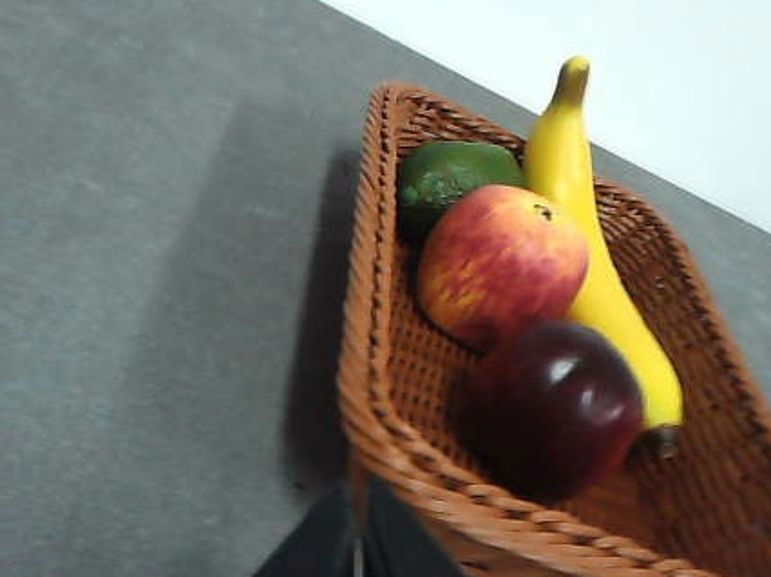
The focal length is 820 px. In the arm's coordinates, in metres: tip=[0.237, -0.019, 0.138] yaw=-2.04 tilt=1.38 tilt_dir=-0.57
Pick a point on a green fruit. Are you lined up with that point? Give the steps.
Green fruit: at (451, 178)
Spot straight below the gripper: below the image
Error right in the image ≈ 0.070 m
Error up in the image ≈ 0.274 m
Image right, in the arm's axes = (cos(yaw), sin(yaw)) = (cos(-2.04), sin(-2.04)) = (-0.452, -0.892)
Image up, in the arm's axes = (-sin(yaw), cos(yaw)) = (0.892, -0.452)
Move = error right × image right + error up × image up = 0.070 × (-0.452, -0.892) + 0.274 × (0.892, -0.452) = (0.213, -0.186) m
Goal = tip + move = (0.237, -0.019) + (0.213, -0.186) = (0.450, -0.205) m
Length of the move = √(0.213² + (-0.186)²) = 0.283 m
Lined up (within 0.02 m)? 0.283 ≥ 0.02, so no
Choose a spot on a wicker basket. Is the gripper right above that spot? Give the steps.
Wicker basket: at (393, 416)
Spot straight below the gripper: below the image
Error right in the image ≈ 0.034 m
Error up in the image ≈ 0.088 m
Image right, in the arm's axes = (cos(yaw), sin(yaw)) = (cos(-2.04), sin(-2.04)) = (-0.452, -0.892)
Image up, in the arm's axes = (-sin(yaw), cos(yaw)) = (0.892, -0.452)
Move = error right × image right + error up × image up = 0.034 × (-0.452, -0.892) + 0.088 × (0.892, -0.452) = (0.063, -0.070) m
Goal = tip + move = (0.237, -0.019) + (0.063, -0.070) = (0.300, -0.089) m
Length of the move = √(0.063² + (-0.070)²) = 0.094 m
Lined up (within 0.02 m)? 0.094 ≥ 0.02, so no
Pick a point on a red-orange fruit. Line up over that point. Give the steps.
Red-orange fruit: at (498, 263)
Spot straight below the gripper: below the image
Error right in the image ≈ 0.084 m
Error up in the image ≈ 0.204 m
Image right, in the arm's axes = (cos(yaw), sin(yaw)) = (cos(-2.04), sin(-2.04)) = (-0.452, -0.892)
Image up, in the arm's axes = (-sin(yaw), cos(yaw)) = (0.892, -0.452)
Move = error right × image right + error up × image up = 0.084 × (-0.452, -0.892) + 0.204 × (0.892, -0.452) = (0.144, -0.167) m
Goal = tip + move = (0.237, -0.019) + (0.144, -0.167) = (0.381, -0.186) m
Length of the move = √(0.144² + (-0.167)²) = 0.221 m
Lined up to begin with (within 0.02 m)? 0.221 ≥ 0.02, so no
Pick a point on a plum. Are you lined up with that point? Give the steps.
Plum: at (558, 406)
Spot straight below the gripper: below the image
Error right in the image ≈ 0.101 m
Error up in the image ≈ 0.132 m
Image right, in the arm's axes = (cos(yaw), sin(yaw)) = (cos(-2.04), sin(-2.04)) = (-0.452, -0.892)
Image up, in the arm's axes = (-sin(yaw), cos(yaw)) = (0.892, -0.452)
Move = error right × image right + error up × image up = 0.101 × (-0.452, -0.892) + 0.132 × (0.892, -0.452) = (0.072, -0.150) m
Goal = tip + move = (0.237, -0.019) + (0.072, -0.150) = (0.309, -0.169) m
Length of the move = √(0.072² + (-0.150)²) = 0.166 m
Lined up (within 0.02 m)? 0.166 ≥ 0.02, so no
